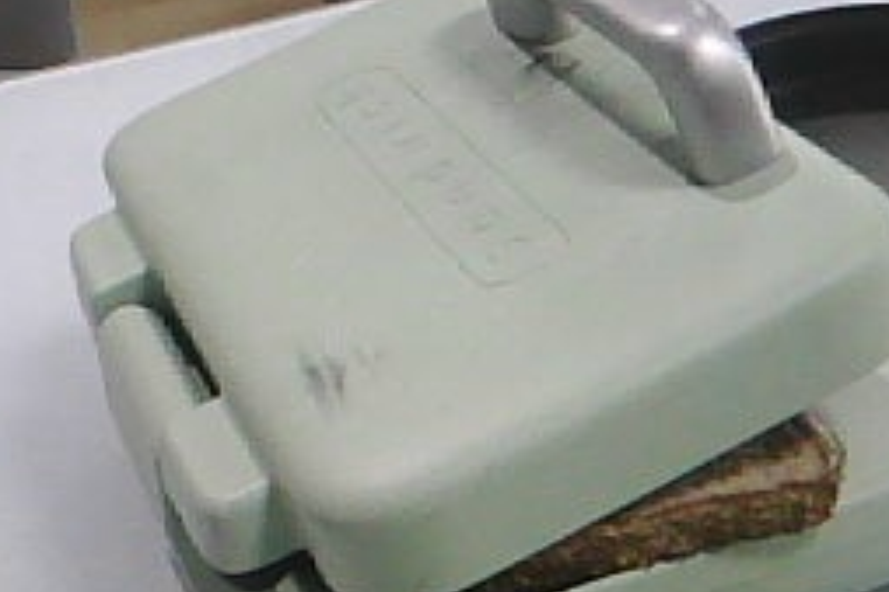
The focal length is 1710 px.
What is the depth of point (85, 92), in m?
0.87
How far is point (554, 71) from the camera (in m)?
0.51
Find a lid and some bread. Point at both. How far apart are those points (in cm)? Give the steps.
Lid: at (439, 288), depth ≈ 43.9 cm
Bread: at (771, 485), depth ≈ 41.3 cm
Gap across the image ≈ 9.3 cm
Depth gap = 43.9 − 41.3 = 2.6 cm
Straight-line distance = √(gap across the image² + depth gap²) = √(9.3² + 2.6²) = 9.7 cm
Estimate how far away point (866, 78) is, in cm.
64.2
